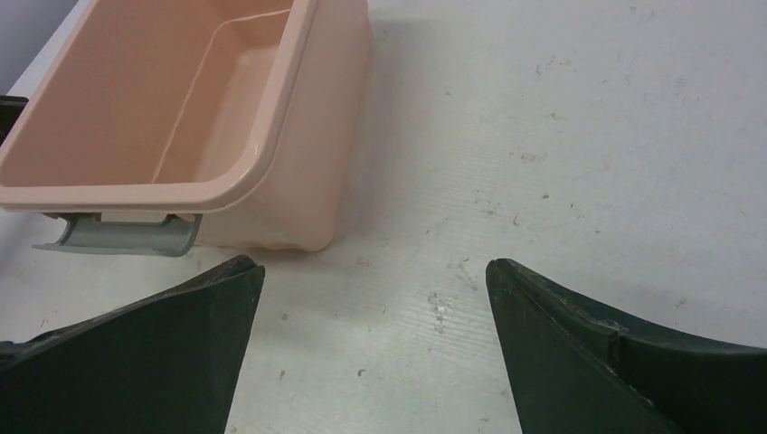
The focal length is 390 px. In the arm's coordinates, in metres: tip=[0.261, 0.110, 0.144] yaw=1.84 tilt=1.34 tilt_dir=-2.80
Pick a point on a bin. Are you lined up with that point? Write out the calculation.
Bin: at (176, 146)
Spot straight below the gripper: (436, 329)
Gap right in the picture ≈ -0.235 m
Gap up in the picture ≈ 0.180 m
Picture right, in the arm's axes = (cos(yaw), sin(yaw)) = (cos(1.84), sin(1.84)) = (-0.266, 0.964)
Picture up, in the arm's axes = (-sin(yaw), cos(yaw)) = (-0.964, -0.266)
Move = gap right × picture right + gap up × picture up = -0.235 × (-0.266, 0.964) + 0.180 × (-0.964, -0.266) = (-0.111, -0.274) m
Target = tip + move = (0.261, 0.110) + (-0.111, -0.274) = (0.150, -0.164) m
Length of the move = √((-0.111)² + (-0.274)²) = 0.296 m
Lined up (within 0.02 m)? 0.296 ≥ 0.02, so no
